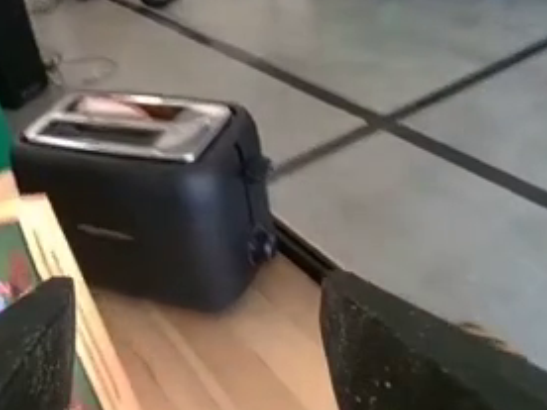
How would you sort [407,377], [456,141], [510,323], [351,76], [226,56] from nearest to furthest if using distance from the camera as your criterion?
1. [407,377]
2. [510,323]
3. [456,141]
4. [351,76]
5. [226,56]

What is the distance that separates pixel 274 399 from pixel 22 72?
8.462ft

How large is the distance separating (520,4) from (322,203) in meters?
1.545

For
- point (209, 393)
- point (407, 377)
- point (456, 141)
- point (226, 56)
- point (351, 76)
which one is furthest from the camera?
point (226, 56)

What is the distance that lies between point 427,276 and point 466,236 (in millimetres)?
193

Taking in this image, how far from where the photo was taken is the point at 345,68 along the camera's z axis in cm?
274.6

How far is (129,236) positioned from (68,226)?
0.074m

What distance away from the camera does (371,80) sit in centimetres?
263.3

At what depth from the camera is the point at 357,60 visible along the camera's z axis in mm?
2784

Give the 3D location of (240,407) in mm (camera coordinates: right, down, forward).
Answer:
(-29, 173, 559)

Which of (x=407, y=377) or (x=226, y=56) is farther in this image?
(x=226, y=56)

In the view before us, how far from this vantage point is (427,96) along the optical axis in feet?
8.240

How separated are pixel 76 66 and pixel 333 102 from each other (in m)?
1.322

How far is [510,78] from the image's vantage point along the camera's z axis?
2.537 m

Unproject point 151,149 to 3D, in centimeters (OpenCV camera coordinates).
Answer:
(-10.9, -5.0, 56.9)

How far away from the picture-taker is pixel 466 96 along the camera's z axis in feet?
8.155

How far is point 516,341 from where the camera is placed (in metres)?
1.624

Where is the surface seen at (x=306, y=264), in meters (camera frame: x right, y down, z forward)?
(0.031, 0.062, 0.693)

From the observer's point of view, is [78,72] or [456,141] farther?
[78,72]

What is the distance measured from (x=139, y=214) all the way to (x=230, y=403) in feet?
0.604

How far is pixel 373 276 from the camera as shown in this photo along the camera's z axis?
181.5 centimetres

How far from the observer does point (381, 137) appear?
7.598ft

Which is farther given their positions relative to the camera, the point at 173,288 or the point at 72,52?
the point at 72,52
